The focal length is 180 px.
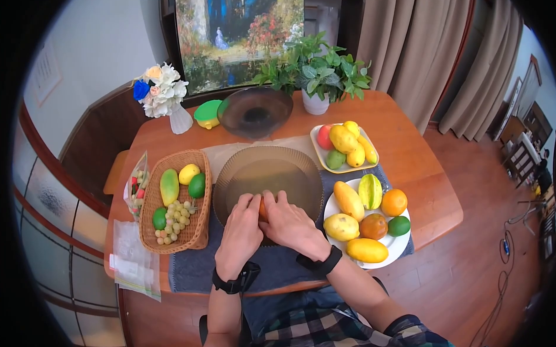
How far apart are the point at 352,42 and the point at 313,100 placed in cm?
47.0

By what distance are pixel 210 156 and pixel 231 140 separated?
0.330 feet

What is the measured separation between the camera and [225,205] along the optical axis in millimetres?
455

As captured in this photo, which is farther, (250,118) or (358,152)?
(250,118)

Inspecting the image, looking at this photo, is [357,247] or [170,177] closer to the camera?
[357,247]

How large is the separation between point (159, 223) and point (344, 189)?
48.8cm

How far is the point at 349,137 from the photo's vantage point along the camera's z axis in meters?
0.45

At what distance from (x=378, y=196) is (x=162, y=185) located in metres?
0.59

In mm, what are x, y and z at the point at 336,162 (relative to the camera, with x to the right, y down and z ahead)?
(161, -31, 486)

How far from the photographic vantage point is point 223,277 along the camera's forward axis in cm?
26.8

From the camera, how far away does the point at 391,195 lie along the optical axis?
399 millimetres

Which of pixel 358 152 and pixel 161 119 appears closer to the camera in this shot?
pixel 358 152

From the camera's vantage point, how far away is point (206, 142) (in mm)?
640

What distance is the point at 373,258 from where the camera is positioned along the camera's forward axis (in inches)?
12.55

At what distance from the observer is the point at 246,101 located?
0.61 meters

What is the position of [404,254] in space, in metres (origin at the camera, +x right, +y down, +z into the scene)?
(0.334, 0.223, 0.366)

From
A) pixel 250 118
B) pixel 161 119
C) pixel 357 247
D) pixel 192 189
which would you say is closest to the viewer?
pixel 357 247

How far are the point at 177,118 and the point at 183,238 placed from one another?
1.518 ft

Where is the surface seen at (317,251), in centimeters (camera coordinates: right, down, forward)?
(6.6, 13.4, 28.6)

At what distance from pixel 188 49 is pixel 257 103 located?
479 mm

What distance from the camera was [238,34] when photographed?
1.999 feet

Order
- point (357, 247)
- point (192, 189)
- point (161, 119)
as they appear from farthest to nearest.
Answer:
point (161, 119) > point (192, 189) > point (357, 247)

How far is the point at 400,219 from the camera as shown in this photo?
1.225 ft
